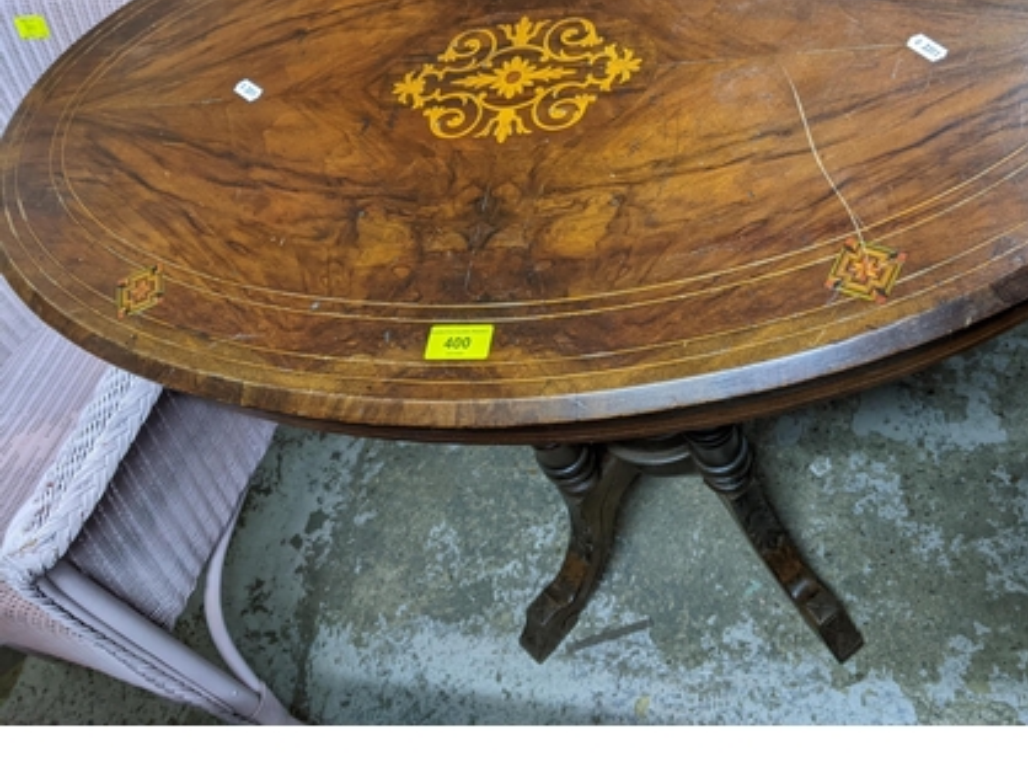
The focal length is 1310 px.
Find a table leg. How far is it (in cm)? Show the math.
Position in the image: (771, 535)
Edges: (704, 431), (849, 655)
Size in pixels = sqrt((849 - 704)**2 + (655 - 431)**2) = 267 px
True size ~ 28.3 cm
Depth = focal length * true size / size in pixels = 1310 * 28.3 / 267 = 138.9 cm
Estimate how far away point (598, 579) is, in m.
1.488
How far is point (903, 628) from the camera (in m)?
1.401
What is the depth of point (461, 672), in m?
1.463
